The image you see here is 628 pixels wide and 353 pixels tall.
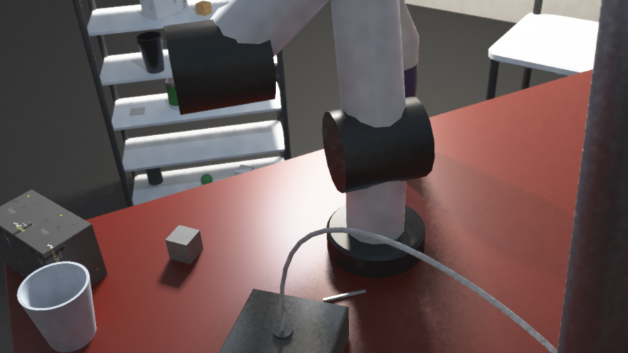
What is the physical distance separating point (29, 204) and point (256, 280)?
0.30m

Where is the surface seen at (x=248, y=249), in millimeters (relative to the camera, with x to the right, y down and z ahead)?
(-85, 95, 822)

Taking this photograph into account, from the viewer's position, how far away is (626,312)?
0.25m

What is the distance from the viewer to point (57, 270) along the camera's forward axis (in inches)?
27.67

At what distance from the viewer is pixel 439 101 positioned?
2.75 meters

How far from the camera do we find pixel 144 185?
2.30 meters

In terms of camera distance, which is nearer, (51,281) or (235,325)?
(235,325)

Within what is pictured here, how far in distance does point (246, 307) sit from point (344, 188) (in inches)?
6.56

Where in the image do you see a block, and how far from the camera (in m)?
(184,244), 0.789 m

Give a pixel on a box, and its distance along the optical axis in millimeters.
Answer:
(46, 237), 733 millimeters

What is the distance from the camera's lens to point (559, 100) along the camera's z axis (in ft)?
3.65

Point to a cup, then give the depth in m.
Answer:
(65,318), 0.659 m

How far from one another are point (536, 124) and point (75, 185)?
5.925 ft

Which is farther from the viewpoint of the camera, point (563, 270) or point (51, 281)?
point (563, 270)

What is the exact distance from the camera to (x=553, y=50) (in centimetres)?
202.3

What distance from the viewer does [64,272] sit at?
0.70 metres

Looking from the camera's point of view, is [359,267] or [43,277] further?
[359,267]

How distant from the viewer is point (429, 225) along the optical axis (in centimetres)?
84.6

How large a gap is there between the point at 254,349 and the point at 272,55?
11.65 inches

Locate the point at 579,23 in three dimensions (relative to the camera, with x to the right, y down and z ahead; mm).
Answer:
(925, -534, 2200)
